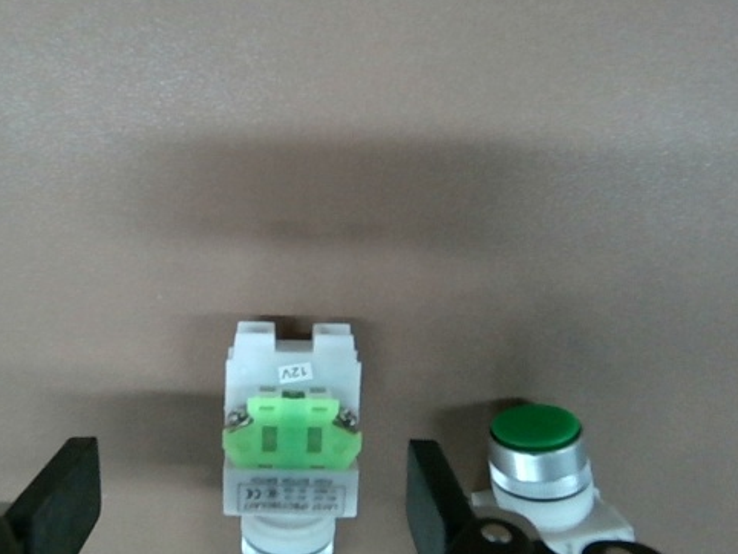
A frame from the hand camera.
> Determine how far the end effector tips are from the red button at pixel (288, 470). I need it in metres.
0.011 m
